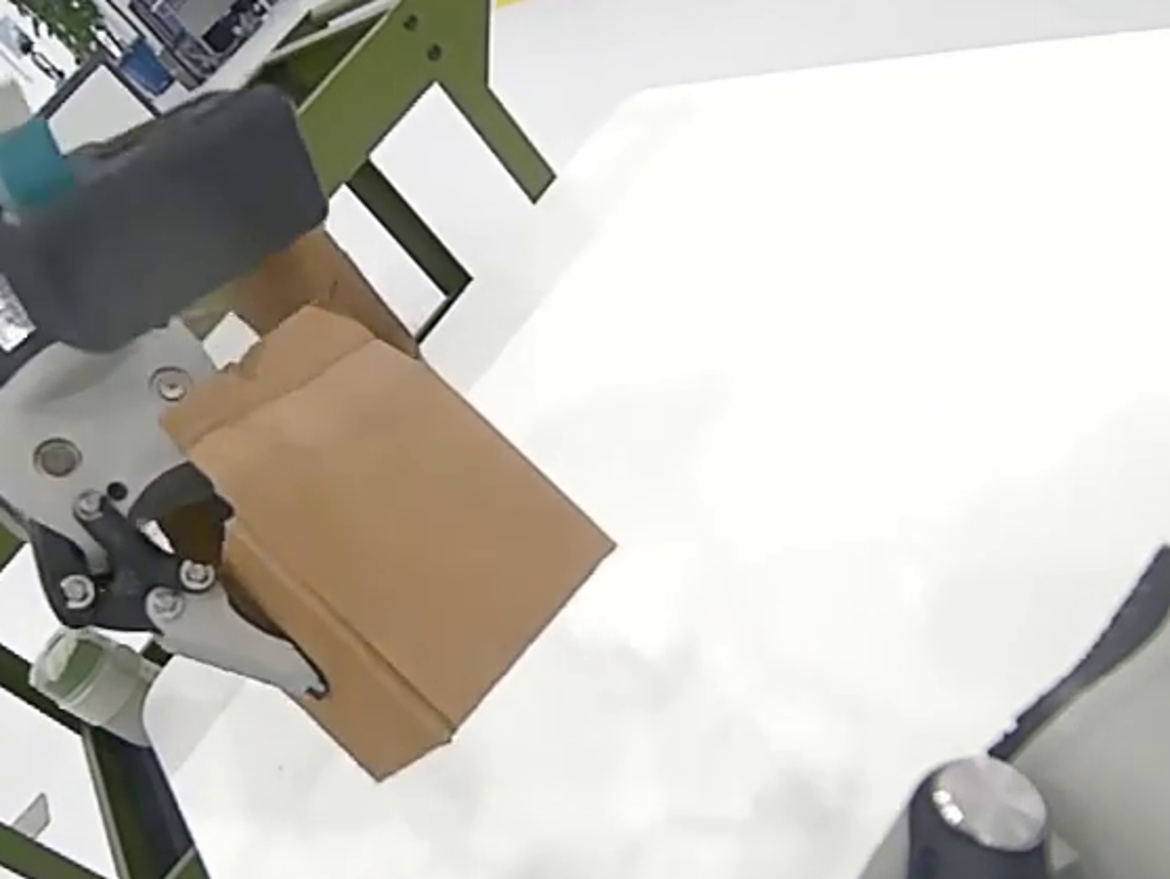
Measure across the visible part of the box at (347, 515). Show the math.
Actual size ≈ 11.4 cm
Endpoints: (210, 378), (504, 672)
Size in the image = sqrt((504 - 210)^2 + (672 - 378)^2) = 416 px
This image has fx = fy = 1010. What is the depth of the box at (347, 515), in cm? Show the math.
Depth = focal length * actual size / size in the image = 1010 * 11.4 / 416 = 27.7 cm
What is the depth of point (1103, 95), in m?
0.430
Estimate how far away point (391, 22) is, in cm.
67.8
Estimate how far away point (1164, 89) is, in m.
0.407
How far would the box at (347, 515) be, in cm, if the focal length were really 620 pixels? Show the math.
Depth = focal length * actual size / size in the image = 620 * 11.4 / 416 = 17.0 cm
